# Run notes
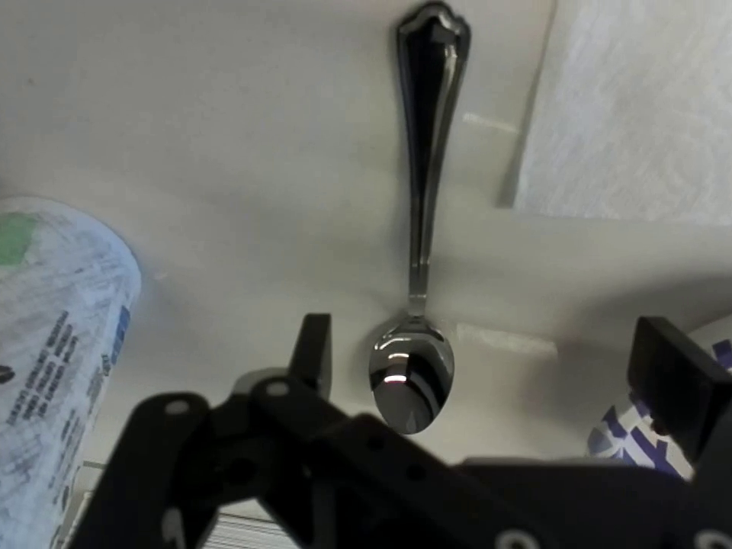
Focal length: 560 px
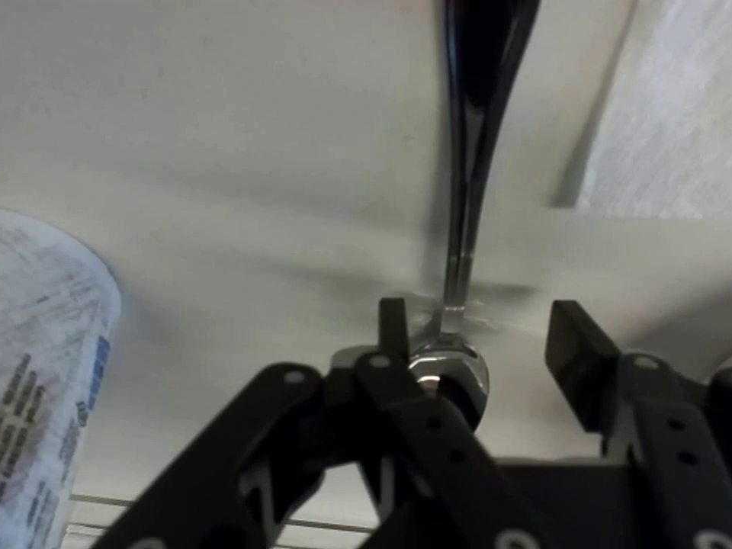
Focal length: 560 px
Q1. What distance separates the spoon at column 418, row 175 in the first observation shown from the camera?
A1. About 17.3cm

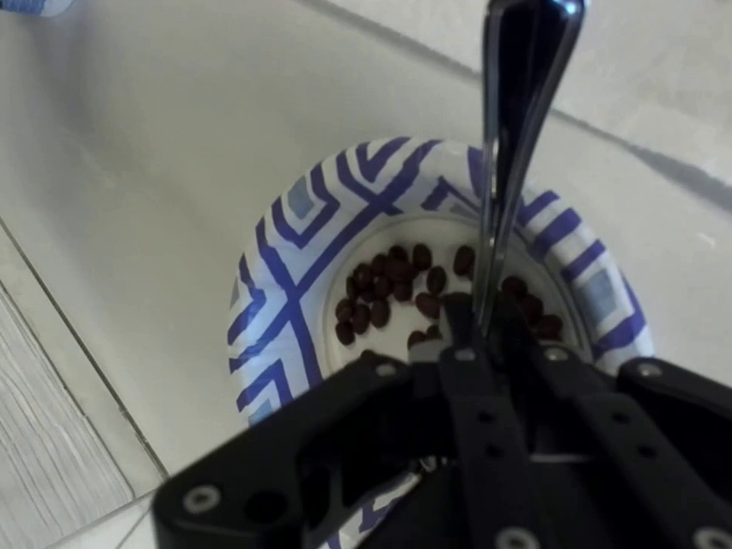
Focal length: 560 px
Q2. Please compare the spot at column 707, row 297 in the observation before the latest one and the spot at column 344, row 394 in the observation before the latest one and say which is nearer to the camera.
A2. The spot at column 344, row 394 in the observation before the latest one

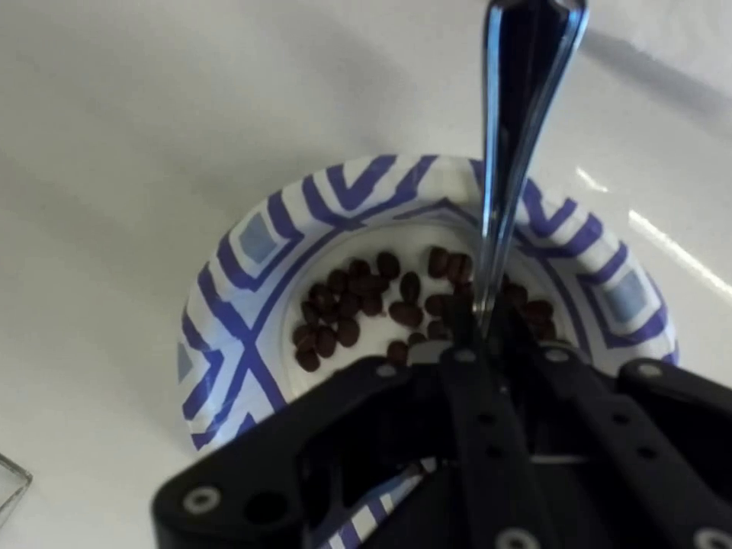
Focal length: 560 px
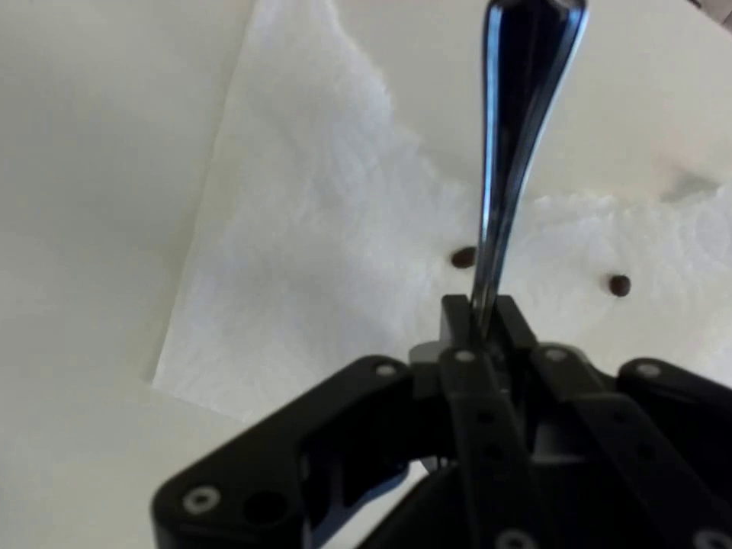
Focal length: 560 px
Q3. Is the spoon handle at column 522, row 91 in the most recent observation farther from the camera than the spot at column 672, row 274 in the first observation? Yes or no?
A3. No

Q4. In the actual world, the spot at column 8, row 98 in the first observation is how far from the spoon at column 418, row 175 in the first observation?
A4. About 12.2cm

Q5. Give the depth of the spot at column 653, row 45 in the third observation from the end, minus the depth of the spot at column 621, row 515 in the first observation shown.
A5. 7.5cm

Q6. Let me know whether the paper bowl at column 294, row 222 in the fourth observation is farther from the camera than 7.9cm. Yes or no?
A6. Yes

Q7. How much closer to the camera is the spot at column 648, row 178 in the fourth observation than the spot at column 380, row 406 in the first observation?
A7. 6.1cm

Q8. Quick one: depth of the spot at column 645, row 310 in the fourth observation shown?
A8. About 14.0cm

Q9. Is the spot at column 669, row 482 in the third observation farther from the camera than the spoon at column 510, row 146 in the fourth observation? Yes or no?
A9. No

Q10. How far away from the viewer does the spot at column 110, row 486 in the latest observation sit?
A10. About 27.5cm

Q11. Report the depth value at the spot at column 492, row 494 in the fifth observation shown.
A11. About 7.7cm

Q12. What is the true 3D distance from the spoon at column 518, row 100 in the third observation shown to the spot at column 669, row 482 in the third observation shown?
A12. About 8.4cm

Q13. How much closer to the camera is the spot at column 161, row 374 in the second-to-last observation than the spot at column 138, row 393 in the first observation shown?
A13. 4.5cm

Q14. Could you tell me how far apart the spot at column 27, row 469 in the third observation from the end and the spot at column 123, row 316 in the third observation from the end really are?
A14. About 8.9cm

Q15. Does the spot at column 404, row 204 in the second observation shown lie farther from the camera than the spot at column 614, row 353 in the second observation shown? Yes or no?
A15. Yes

